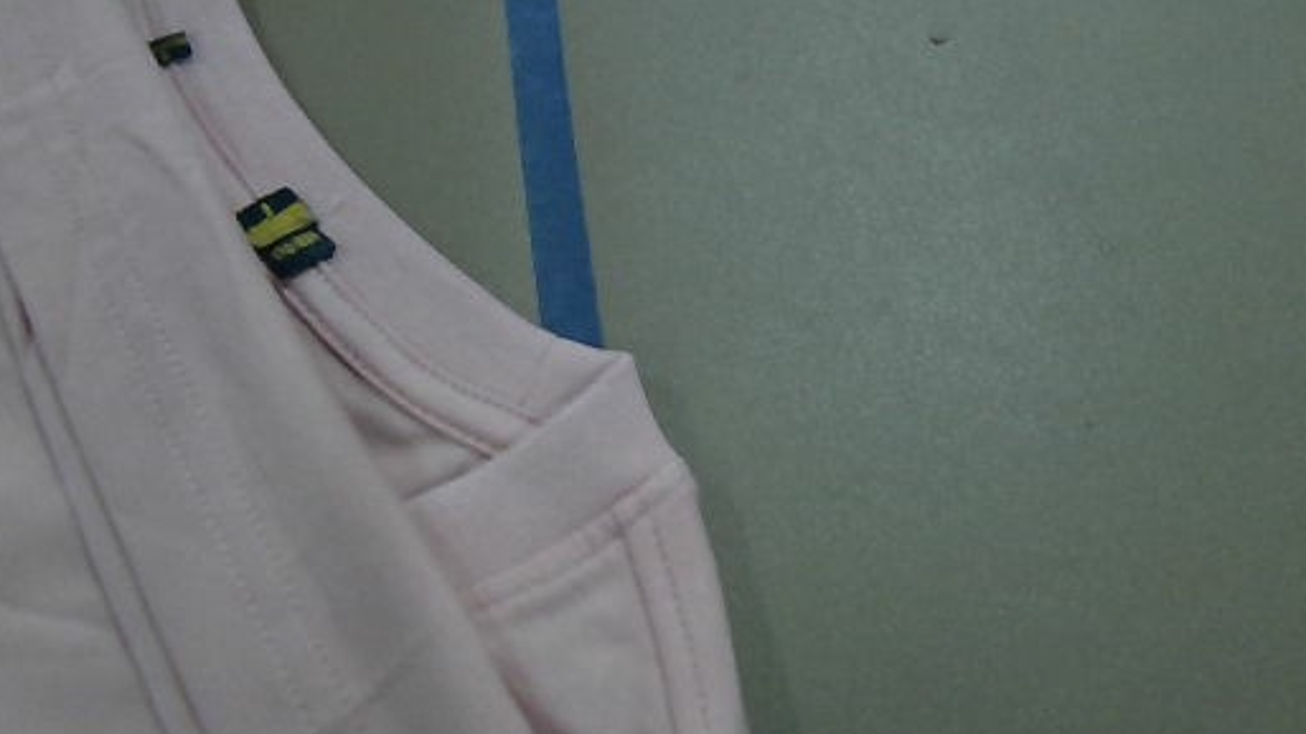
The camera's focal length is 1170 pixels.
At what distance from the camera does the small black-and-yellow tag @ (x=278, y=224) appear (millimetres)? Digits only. 206
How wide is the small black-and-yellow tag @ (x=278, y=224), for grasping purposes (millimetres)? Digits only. 11
